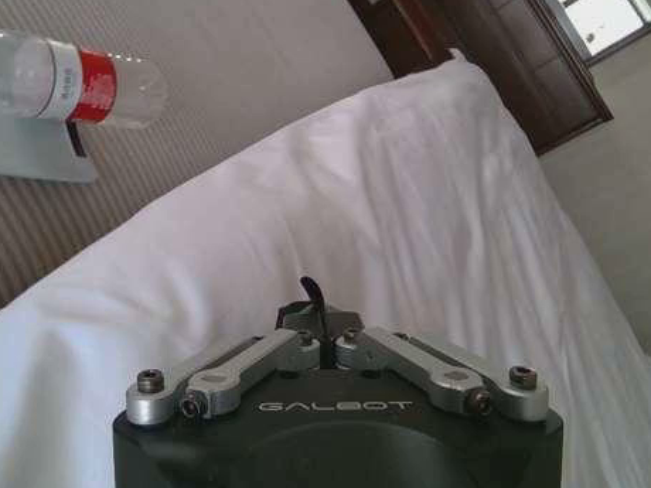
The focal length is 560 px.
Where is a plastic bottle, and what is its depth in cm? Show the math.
Location: (13, 74)
Edge pixels: (21, 116), (37, 37)
Span in pixels = √((37 - 21)² + (116 - 37)²) = 81 px
Physical span ≈ 6.0 cm
Distance from the camera = focal length × physical span / span in pixels = 560 × 6.0 / 81 = 41.5 cm
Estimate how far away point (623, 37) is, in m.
2.975
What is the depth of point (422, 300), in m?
0.450
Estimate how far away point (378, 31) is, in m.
3.018
